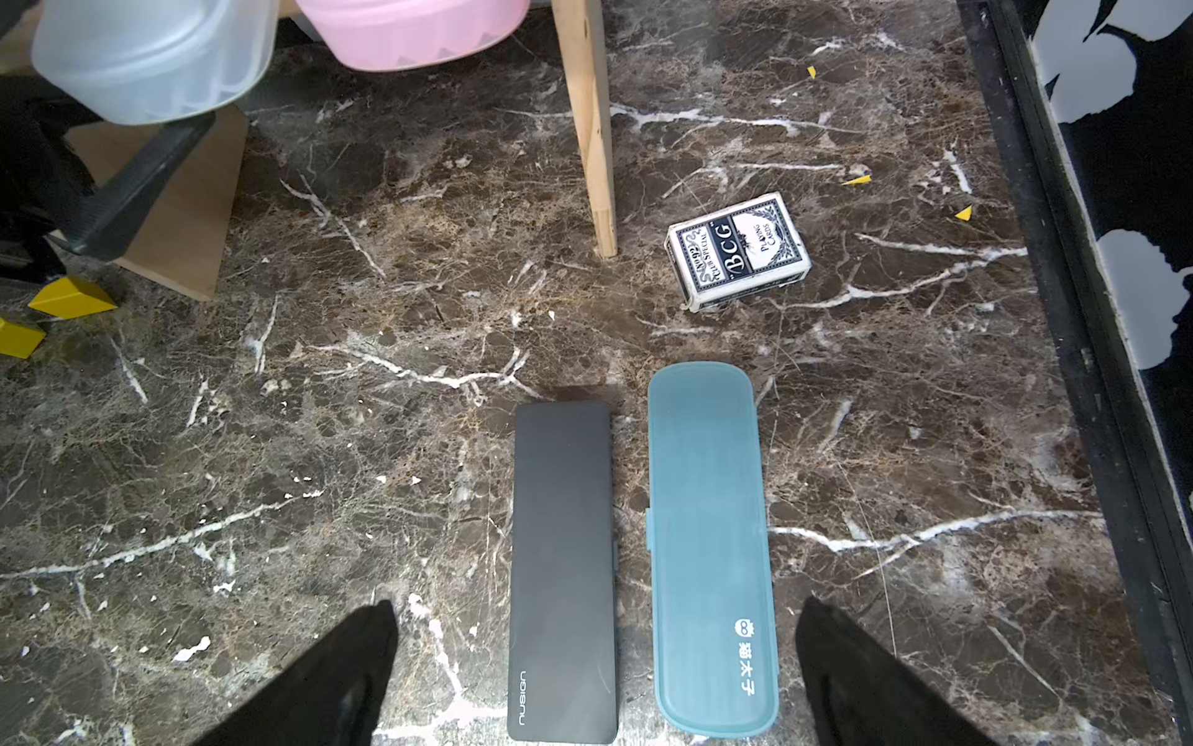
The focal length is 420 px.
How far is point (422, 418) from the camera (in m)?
0.34
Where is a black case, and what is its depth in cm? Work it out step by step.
Pixel: (562, 569)
Opposite edges: (511, 570), (615, 572)
Size in the image = √((615 − 511)² + (572 − 570)²) = 104 px
Real size ≈ 6.9 cm
Distance = focal length × real size ÷ size in the image = 420 × 6.9 ÷ 104 = 27.9 cm
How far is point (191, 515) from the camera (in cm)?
34.4
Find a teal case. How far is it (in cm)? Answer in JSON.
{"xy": [706, 547], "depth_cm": 27.4}
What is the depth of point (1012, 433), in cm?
28.1
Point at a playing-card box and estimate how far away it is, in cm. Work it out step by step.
Pixel: (739, 252)
Opposite edges: (677, 272), (798, 232)
Size in the image = √((798 − 677)² + (272 − 232)²) = 127 px
Real size ≈ 9.5 cm
Distance = focal length × real size ÷ size in the image = 420 × 9.5 ÷ 127 = 31.4 cm
